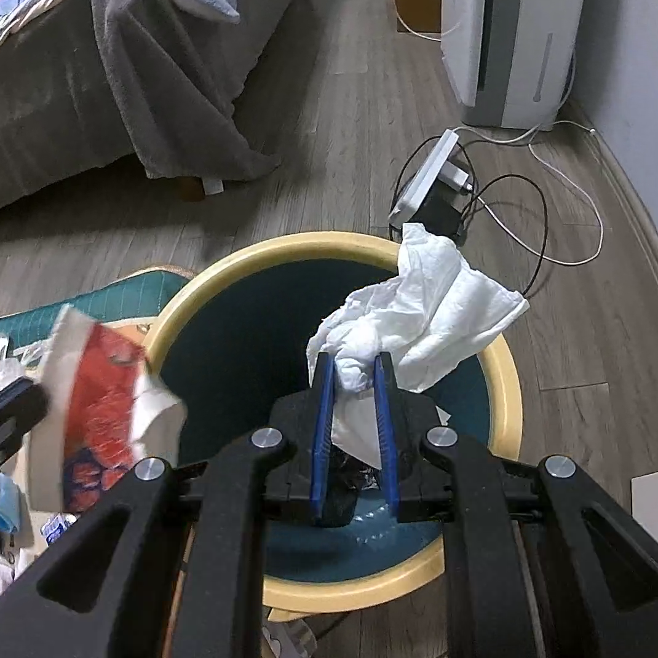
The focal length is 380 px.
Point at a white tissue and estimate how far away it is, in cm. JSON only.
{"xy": [439, 312], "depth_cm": 12.5}
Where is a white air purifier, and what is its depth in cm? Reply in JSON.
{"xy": [518, 29], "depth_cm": 58.4}
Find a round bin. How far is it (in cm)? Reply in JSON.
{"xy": [227, 343], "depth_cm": 30.3}
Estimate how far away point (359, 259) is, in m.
0.282
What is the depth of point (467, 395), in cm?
25.1
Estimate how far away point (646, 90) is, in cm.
45.5
